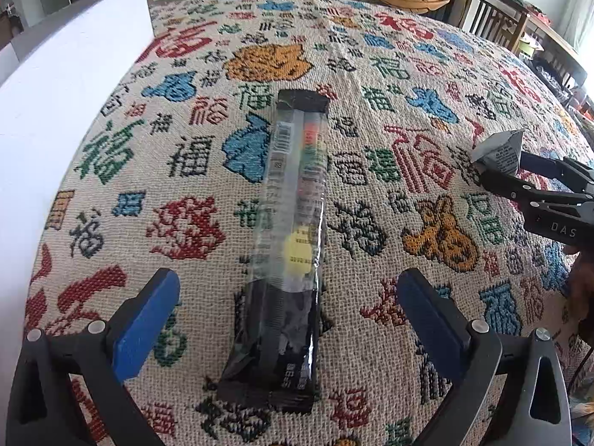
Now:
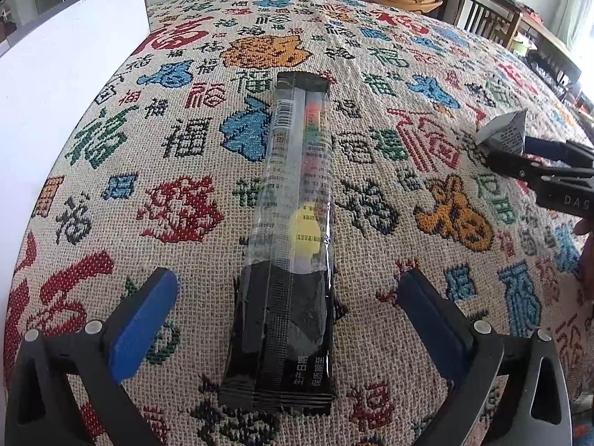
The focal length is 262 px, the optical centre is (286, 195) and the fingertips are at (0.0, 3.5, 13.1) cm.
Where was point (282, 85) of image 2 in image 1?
[282, 105]
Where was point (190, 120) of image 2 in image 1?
[194, 138]
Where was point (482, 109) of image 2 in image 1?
[480, 123]
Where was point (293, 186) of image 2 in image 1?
[289, 209]
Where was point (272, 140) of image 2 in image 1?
[270, 164]
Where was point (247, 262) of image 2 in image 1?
[247, 280]
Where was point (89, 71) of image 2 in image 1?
[97, 79]
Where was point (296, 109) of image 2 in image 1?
[294, 132]
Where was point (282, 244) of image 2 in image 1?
[277, 264]
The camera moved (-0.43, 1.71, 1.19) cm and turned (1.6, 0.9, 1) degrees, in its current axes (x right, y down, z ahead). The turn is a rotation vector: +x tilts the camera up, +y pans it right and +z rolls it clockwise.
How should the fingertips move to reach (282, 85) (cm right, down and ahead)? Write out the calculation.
Match in image 1: (282, 105)
Lens distortion: too large to triangulate
Depth ≈ 18.0 cm
Right of the camera ≈ -0.3 cm
Down from the camera ≈ -8.0 cm
From the fingertips = (right, down, depth) - fingertips = (-0.3, -8.0, 18.0) - (0.0, 3.5, 13.1) = (-0.3, -11.5, 4.9) cm
Would the fingertips close on that exact spot? no
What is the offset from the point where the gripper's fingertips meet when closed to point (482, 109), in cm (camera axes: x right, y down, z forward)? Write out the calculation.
Match in image 1: (480, 123)
Lens distortion: too large to triangulate
Depth ≈ 22.1 cm
Right of the camera ≈ 21.7 cm
Down from the camera ≈ -9.5 cm
From the fingertips = (right, down, depth) - fingertips = (21.7, -9.5, 22.1) - (0.0, 3.5, 13.1) = (21.7, -13.0, 9.0) cm
Would the fingertips close on that exact spot? no
